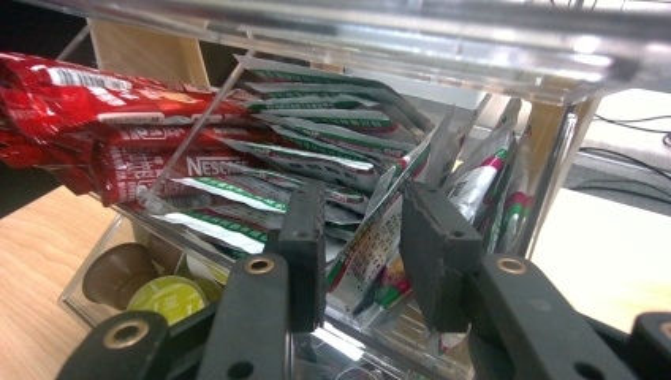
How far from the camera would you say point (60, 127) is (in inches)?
4.82

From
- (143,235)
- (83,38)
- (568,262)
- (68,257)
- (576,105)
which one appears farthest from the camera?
(68,257)

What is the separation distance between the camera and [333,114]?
0.470ft

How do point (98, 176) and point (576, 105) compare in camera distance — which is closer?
point (576, 105)

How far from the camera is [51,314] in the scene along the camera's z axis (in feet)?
1.073

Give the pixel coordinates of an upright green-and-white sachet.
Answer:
(372, 238)

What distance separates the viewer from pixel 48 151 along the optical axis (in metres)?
0.145

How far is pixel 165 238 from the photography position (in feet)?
0.395

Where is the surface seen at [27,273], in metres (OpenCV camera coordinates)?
(-0.329, 0.090, 0.366)

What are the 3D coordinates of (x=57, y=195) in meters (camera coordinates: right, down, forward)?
(-0.376, 0.008, 0.463)

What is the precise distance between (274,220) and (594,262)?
37.1 centimetres

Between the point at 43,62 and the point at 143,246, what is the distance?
168 mm

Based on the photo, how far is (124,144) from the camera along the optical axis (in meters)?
0.126

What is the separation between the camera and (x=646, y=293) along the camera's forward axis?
31.8cm

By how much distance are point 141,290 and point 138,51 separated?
0.167 m

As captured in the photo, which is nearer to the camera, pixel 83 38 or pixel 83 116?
pixel 83 116

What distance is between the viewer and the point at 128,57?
0.234 meters

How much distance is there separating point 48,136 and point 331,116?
0.108 metres
